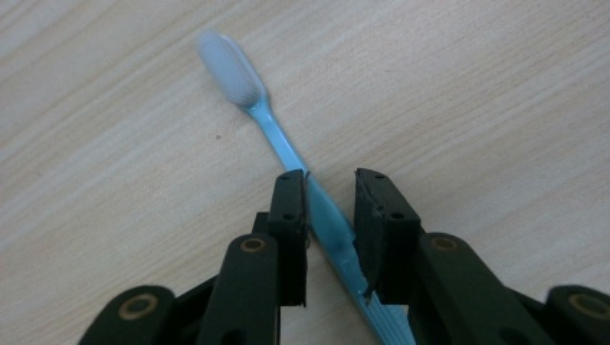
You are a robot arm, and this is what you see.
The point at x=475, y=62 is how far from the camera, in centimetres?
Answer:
Approx. 11 cm.
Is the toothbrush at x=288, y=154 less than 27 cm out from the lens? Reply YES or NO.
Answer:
YES.
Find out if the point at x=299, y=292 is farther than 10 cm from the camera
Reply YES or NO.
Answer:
NO.
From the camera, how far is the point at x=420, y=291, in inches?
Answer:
Approx. 3 in.
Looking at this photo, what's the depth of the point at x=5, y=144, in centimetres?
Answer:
Approx. 13 cm.
